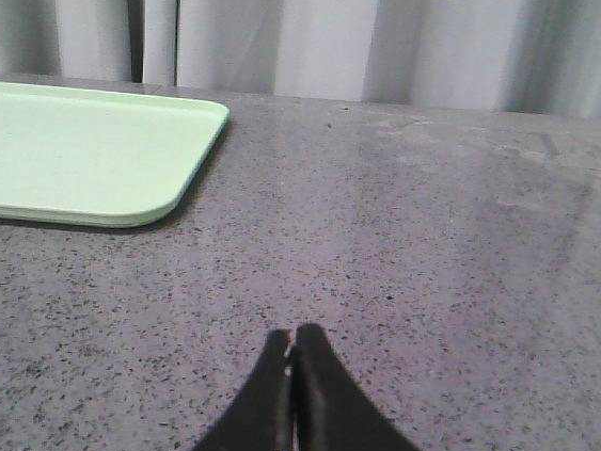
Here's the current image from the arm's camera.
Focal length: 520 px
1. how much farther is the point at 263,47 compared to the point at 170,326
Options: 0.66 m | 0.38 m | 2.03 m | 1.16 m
0.38 m
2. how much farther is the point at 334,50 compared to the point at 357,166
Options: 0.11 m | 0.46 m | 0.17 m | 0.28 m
0.17 m
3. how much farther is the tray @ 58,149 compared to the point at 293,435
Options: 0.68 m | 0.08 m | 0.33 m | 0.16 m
0.33 m
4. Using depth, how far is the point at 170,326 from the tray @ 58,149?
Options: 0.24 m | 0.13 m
0.24 m
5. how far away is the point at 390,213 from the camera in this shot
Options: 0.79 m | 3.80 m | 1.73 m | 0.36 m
0.36 m
